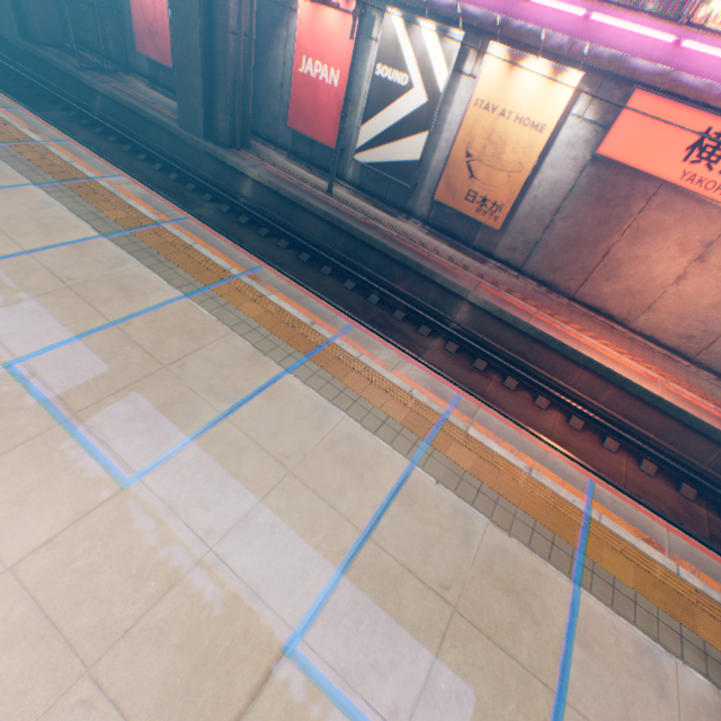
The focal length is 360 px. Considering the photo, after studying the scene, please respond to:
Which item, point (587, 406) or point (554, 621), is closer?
point (554, 621)

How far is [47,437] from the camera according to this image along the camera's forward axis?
5.16 meters

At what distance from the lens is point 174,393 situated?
618cm

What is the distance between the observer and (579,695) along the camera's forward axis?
4570mm

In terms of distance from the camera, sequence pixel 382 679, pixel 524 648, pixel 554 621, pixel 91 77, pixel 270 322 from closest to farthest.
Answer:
1. pixel 382 679
2. pixel 524 648
3. pixel 554 621
4. pixel 270 322
5. pixel 91 77

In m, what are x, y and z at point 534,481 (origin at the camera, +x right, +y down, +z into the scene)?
(3.29, 2.29, 6.82)

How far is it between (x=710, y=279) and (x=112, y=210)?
16910 millimetres

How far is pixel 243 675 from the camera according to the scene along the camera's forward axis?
393 cm

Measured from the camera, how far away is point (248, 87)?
46.5 feet

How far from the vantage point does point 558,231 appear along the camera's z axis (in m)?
11.9

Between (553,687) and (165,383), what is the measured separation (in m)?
7.15

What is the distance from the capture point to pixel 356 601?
15.4 ft

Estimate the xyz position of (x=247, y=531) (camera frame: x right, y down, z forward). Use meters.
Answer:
(-1.55, 2.34, 4.95)

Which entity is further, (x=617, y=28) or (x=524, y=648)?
(x=617, y=28)

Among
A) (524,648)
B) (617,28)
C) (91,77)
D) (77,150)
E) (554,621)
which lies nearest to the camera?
(524,648)

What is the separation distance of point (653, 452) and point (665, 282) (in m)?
5.24

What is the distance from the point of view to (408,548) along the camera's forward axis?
5.34 m

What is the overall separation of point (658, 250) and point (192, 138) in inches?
699

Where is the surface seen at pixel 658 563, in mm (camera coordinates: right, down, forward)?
(5153, 3517, 6234)

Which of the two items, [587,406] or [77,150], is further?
[77,150]

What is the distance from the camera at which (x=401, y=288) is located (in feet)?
41.2

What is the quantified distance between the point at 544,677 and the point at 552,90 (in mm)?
12912

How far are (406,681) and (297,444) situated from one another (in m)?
3.39
